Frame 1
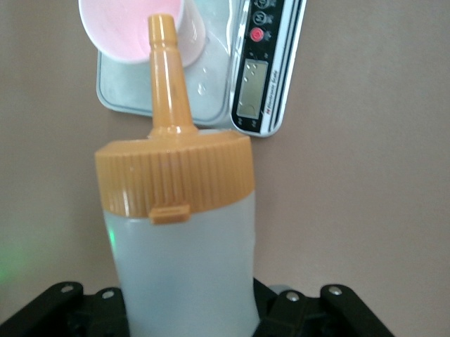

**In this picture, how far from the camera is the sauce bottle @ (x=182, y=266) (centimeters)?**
8.2 cm

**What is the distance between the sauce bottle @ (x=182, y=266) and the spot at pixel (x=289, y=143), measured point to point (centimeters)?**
23.0 cm

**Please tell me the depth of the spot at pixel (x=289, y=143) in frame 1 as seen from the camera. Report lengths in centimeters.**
29.0 cm

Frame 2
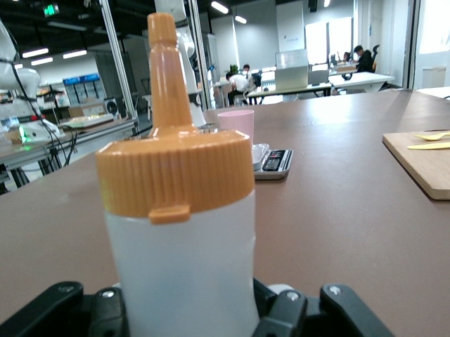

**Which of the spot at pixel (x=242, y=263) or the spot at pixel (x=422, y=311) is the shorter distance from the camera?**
the spot at pixel (x=242, y=263)

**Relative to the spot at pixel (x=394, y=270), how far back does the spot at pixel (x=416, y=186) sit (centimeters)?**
15.5 cm

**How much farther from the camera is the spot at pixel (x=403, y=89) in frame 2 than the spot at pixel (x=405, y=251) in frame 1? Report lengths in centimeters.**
121.4 cm

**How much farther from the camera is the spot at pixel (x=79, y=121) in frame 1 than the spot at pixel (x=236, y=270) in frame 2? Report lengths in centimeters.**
25.6 cm

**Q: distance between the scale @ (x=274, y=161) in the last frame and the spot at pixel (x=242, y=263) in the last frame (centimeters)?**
47.3 cm

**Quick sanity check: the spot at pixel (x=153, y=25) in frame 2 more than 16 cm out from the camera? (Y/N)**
N

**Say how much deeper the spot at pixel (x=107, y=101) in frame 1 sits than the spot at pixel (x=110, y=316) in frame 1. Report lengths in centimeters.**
19.5 cm

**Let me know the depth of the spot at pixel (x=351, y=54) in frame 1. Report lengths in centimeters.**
26.0 cm

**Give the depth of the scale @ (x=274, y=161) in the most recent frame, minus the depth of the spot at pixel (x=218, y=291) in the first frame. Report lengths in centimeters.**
46.6 cm

